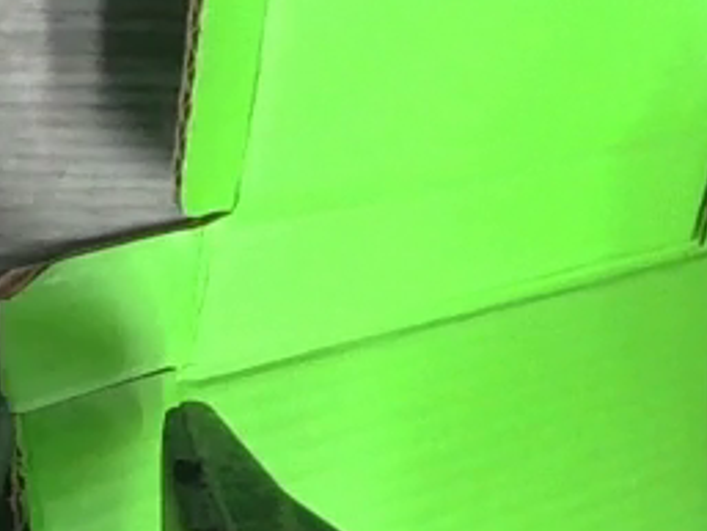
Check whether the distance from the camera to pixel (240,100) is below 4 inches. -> no
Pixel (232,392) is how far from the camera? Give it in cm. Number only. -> 16.8
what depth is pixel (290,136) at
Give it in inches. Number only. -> 6.1
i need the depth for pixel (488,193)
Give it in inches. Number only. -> 7.2
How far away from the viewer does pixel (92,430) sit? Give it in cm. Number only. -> 15.3
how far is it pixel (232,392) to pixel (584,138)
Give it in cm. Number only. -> 6.6
